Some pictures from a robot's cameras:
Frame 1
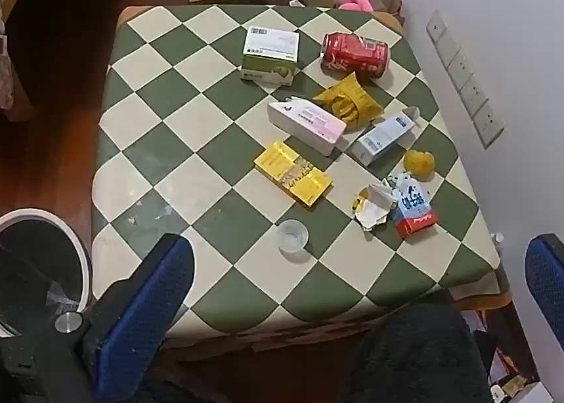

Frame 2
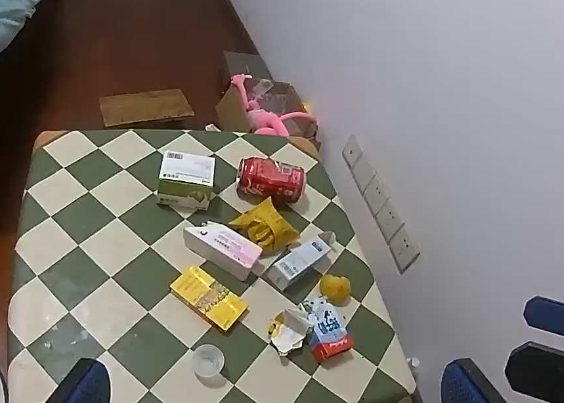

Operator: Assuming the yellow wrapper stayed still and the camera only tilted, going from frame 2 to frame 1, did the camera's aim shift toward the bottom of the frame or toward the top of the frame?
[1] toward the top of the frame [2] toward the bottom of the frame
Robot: [2] toward the bottom of the frame
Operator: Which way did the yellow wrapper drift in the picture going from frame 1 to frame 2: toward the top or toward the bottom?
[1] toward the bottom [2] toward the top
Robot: [1] toward the bottom
